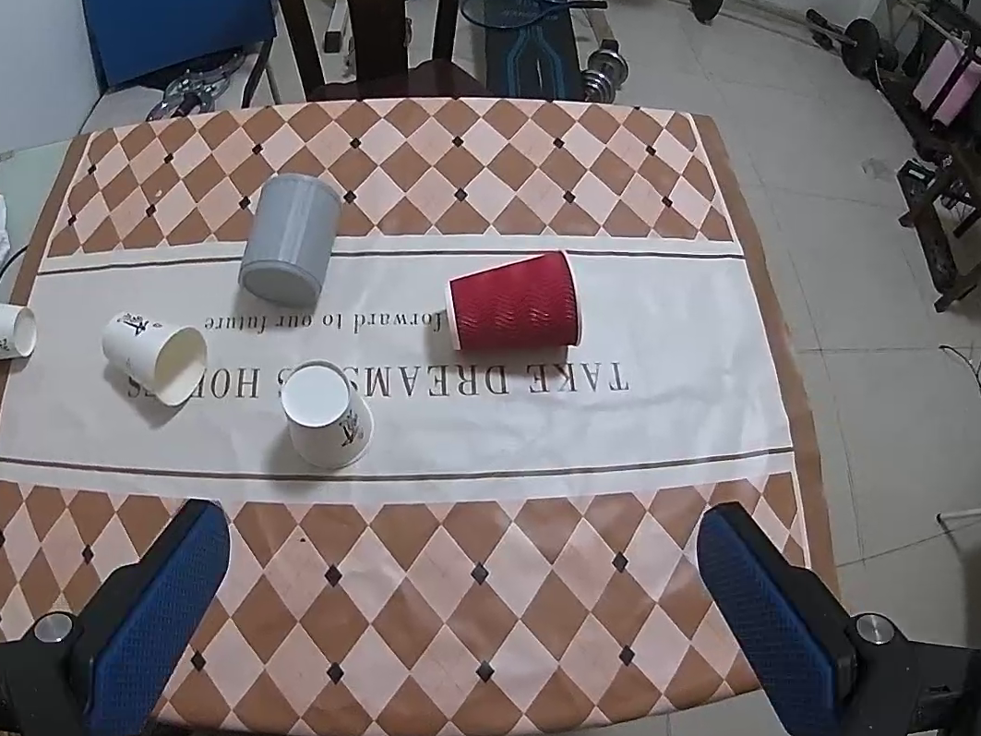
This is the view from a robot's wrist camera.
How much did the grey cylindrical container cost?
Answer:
I can't tell from the photo.
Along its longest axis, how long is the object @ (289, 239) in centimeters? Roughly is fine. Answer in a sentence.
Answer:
I'd put the object @ (289, 239) at 12 centimeters.
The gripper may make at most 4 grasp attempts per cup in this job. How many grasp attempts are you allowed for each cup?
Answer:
At most 4 attempts.
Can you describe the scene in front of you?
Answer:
I'm looking at a table with a brown and pink diamond-patterned cover that has a white band of printed text across it. Several white paper cups, a red ribbed cup and a grey cylindrical container are on it. Behind and beside the table are a chair, a tiled floor and some dumbbells and other equipment.
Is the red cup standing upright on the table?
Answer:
No, the red cup is lying on its side.
